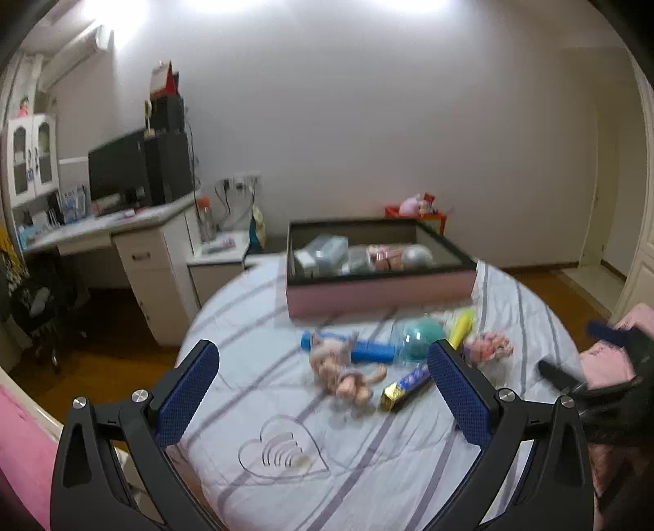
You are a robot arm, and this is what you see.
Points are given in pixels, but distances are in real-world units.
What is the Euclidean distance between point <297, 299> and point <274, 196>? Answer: 1.21 m
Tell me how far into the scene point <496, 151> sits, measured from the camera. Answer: 1.33 m
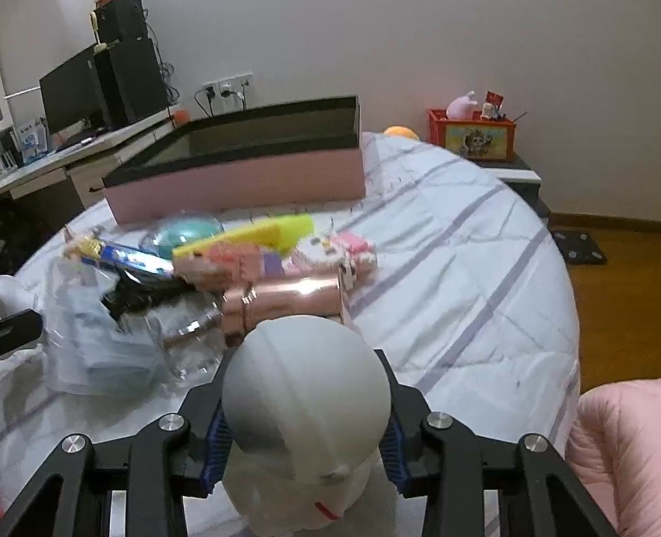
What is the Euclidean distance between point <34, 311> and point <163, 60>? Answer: 1.59 m
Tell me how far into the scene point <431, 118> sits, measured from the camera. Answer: 1.21 m
